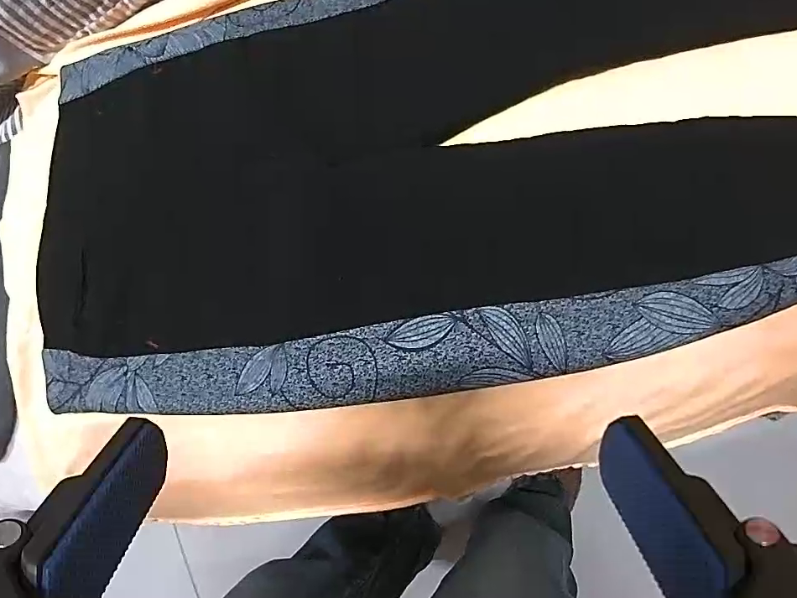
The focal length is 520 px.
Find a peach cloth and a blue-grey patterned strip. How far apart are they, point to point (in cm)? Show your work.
Peach cloth: pixel (404, 450), depth ≈ 38.7 cm
Blue-grey patterned strip: pixel (526, 340), depth ≈ 34.7 cm
Gap across the image ≈ 12.2 cm
Depth gap = 38.7 - 34.7 = 4.0 cm
Total distance = sqrt(gap across the image^2 + depth gap^2) = sqrt(12.2^2 + 4.0^2) = 12.8 cm
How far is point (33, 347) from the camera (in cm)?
42.2
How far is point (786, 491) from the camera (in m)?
0.704
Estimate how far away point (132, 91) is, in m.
0.446
